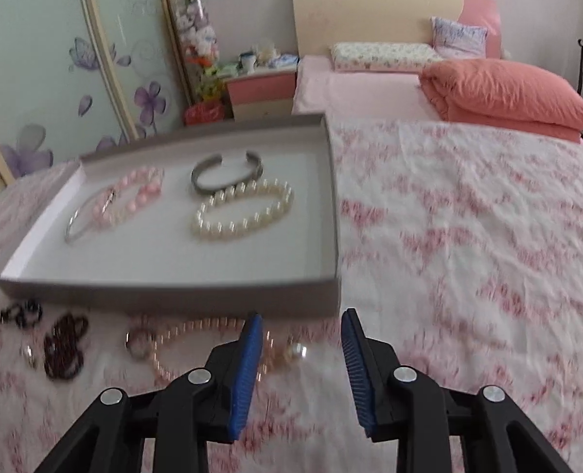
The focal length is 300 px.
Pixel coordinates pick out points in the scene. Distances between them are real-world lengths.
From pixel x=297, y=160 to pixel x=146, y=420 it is 25 centimeters.
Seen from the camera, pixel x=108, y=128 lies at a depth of 126 centimeters.
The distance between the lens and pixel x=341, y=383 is 13 centimeters.
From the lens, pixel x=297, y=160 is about 27 centimeters away.
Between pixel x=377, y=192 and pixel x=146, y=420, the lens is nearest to pixel x=146, y=420.
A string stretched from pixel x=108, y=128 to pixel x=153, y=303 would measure 151 centimeters.
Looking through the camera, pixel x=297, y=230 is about 21 centimeters away.
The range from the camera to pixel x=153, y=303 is 16 centimeters.
